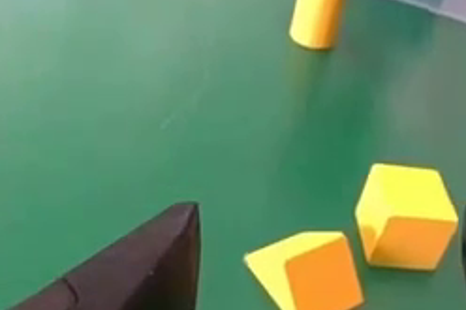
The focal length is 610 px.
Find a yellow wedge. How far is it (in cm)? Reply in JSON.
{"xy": [307, 277], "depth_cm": 22.0}
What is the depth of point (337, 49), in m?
0.40
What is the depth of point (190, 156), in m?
0.29
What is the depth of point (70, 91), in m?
0.31
